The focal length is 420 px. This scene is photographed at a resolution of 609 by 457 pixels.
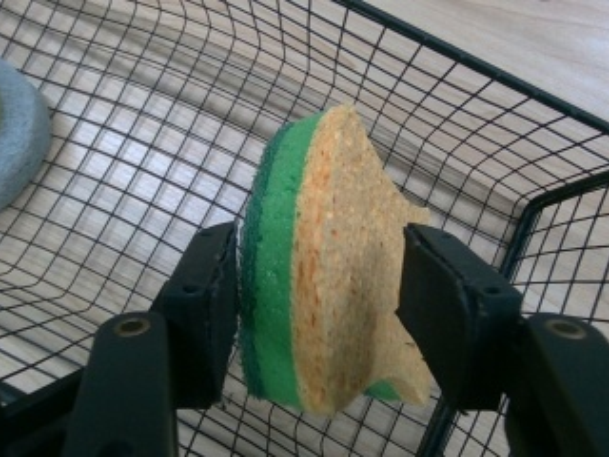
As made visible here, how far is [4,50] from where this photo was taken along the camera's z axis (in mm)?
196

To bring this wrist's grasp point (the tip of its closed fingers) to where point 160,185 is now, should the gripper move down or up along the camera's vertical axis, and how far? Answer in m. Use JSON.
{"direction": "up", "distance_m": 0.027}

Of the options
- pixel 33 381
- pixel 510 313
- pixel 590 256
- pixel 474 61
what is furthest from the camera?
pixel 590 256

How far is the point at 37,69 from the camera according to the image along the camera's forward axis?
0.641 feet

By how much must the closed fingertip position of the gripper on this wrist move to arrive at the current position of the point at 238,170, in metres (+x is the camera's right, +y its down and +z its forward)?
(-0.035, -0.034, 0.082)

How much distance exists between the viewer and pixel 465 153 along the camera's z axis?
203 millimetres

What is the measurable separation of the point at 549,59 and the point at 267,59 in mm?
144

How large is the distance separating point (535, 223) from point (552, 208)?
0.014 metres

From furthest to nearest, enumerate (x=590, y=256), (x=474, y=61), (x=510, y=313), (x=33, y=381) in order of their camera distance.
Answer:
(x=590, y=256), (x=33, y=381), (x=474, y=61), (x=510, y=313)

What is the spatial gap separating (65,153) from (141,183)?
4.0 cm

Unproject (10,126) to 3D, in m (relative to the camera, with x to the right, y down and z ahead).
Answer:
(-0.125, -0.043, 0.168)

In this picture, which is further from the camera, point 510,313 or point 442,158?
point 442,158

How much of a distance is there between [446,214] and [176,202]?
127 mm

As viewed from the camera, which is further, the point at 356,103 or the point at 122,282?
the point at 356,103

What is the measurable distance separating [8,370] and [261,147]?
0.150 m

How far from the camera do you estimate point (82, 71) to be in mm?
197

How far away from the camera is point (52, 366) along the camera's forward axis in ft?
0.573

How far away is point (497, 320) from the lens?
6.7 centimetres

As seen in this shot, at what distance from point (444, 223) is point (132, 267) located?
0.145m

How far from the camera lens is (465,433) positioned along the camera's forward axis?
0.581ft

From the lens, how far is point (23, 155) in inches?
6.71

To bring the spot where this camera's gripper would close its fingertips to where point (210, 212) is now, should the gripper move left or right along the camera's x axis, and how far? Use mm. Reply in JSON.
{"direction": "left", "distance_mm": 47}

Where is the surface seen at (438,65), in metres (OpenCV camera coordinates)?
(0.067, -0.082, 0.211)

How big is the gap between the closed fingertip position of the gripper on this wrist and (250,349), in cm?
3.7

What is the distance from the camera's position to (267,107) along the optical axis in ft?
0.659

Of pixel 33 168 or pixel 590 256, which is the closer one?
pixel 33 168

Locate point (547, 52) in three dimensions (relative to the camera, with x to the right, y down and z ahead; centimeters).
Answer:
(12.4, -9.0, 21.7)
